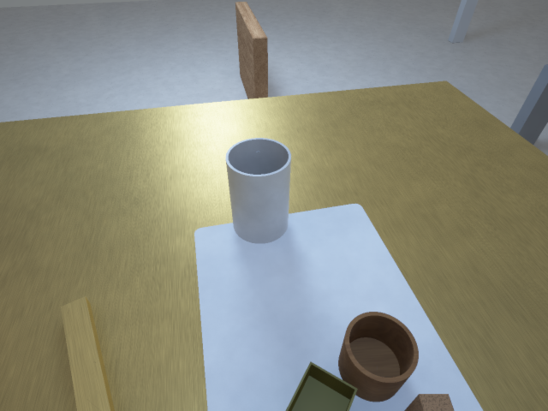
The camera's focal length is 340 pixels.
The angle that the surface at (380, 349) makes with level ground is 0°.
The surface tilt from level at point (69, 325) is 0°.
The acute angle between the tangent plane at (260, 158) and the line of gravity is 0°.
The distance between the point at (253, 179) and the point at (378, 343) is 0.211 metres.
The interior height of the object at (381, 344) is 0.043 metres.
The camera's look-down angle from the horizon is 44°.
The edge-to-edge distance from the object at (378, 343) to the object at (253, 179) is 0.154 metres.
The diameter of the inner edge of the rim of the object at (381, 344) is 0.055 metres.
